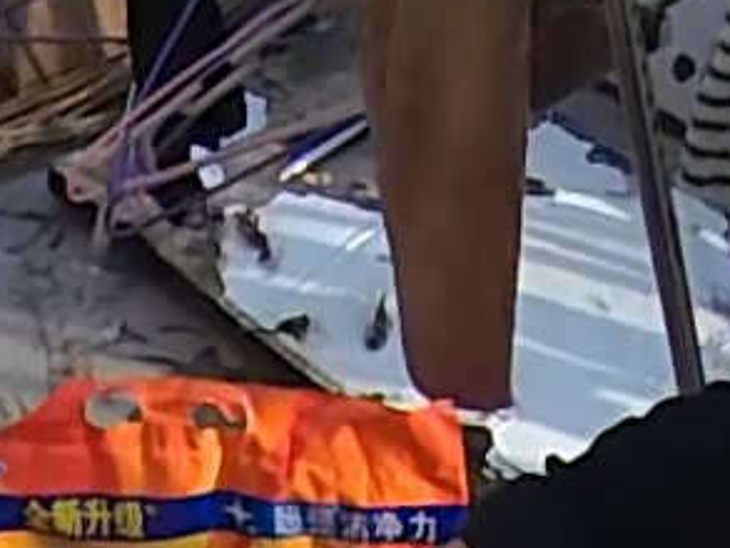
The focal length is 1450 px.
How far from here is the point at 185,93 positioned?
3.209 feet

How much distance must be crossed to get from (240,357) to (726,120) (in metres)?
0.722

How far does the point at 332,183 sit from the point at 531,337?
1.211 ft

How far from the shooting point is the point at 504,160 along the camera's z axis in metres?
0.998

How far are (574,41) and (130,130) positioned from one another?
0.311 m

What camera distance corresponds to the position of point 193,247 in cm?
147.1

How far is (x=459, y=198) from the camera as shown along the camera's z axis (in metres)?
1.014

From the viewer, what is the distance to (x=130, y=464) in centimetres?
91.8

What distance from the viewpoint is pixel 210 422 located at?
897 millimetres

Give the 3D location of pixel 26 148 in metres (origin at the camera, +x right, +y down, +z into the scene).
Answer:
(-0.392, -0.146, 1.677)

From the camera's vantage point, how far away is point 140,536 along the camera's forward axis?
3.078 ft

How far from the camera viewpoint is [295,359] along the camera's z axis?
4.634 ft

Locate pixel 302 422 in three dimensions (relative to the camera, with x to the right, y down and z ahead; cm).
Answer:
(-3.8, 9.0, 88.6)

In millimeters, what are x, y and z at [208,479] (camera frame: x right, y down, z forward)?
(-99, 129, 915)

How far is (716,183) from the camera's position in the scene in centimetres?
84.7
